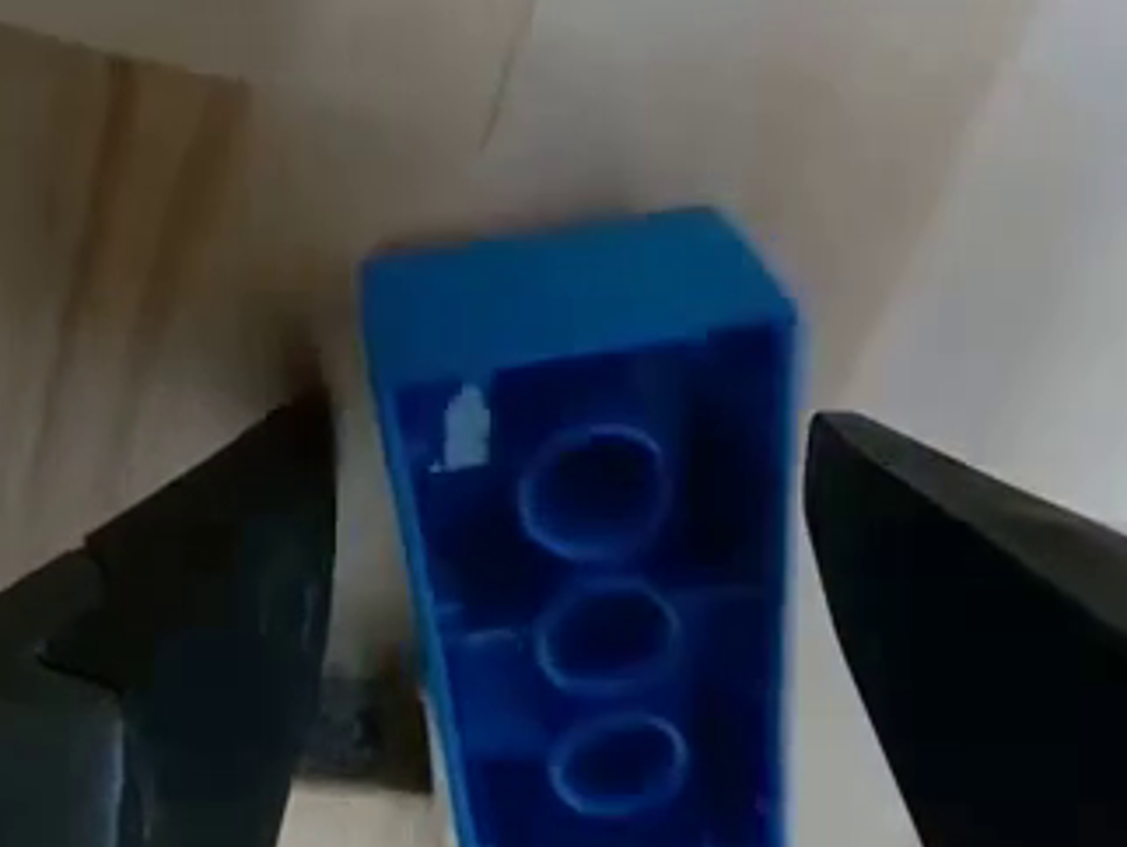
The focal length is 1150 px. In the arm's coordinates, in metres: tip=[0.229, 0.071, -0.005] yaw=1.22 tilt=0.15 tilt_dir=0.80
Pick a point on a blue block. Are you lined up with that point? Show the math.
Blue block: pixel (586, 537)
Going straight down, the gripper lands at: (589, 458)
Offset right in the picture ≈ -0.005 m
Offset up in the picture ≈ 0.005 m (measured parallel to the ground, though from here the point appears below the landing spot)
Picture right, in the arm's axes = (cos(yaw), sin(yaw)) = (cos(1.22), sin(1.22)) = (0.344, 0.939)
Picture up, in the arm's axes = (-sin(yaw), cos(yaw)) = (-0.939, 0.344)
Move = offset right × picture right + offset up × picture up = -0.005 × (0.344, 0.939) + 0.005 × (-0.939, 0.344) = (-0.006, -0.003) m
Goal = tip + move = (0.229, 0.071) + (-0.006, -0.003) = (0.223, 0.068) m
Length of the move = √((-0.006)² + (-0.003)²) = 0.007 m
Lined up (within 0.02 m)? 0.007 < 0.02, so yes
